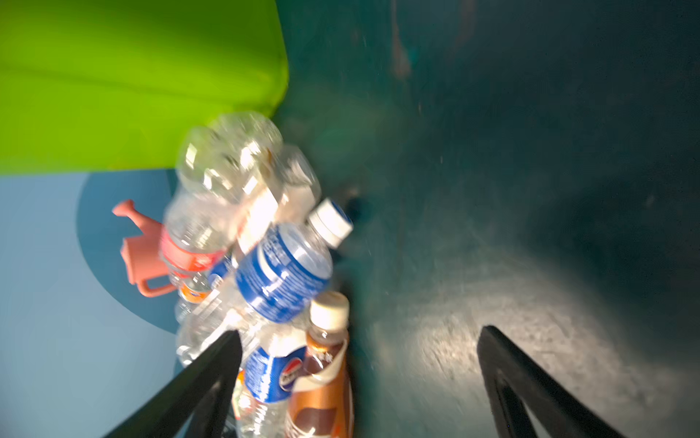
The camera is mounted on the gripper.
If the Pocari Sweat bottle at (283, 274) were pushed farther away from the gripper in the camera view, which side of the gripper would it end up on, left or right?
left
If the items were listed from top to bottom as they appear in the image, would the brown bottle at (319, 412) come before the Pocari Sweat bottle at (283, 274)?
no
